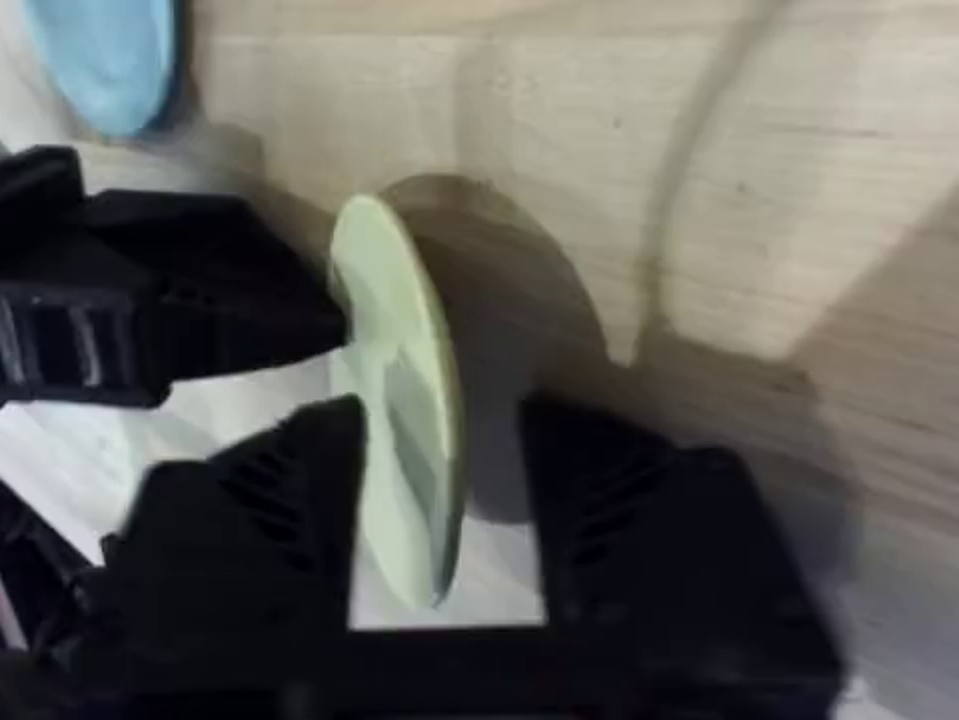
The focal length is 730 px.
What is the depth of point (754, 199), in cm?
14.6
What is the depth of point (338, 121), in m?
0.22
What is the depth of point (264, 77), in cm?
23.3
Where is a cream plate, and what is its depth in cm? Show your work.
Position in the image: (404, 451)
Endpoints: (366, 195), (429, 606)
Size in the image = sqrt((429 - 366)^2 + (606 - 195)^2) = 416 px
Real size ≈ 10.5 cm
Distance from the camera = focal length * real size / size in the image = 730 * 10.5 / 416 = 18.4 cm
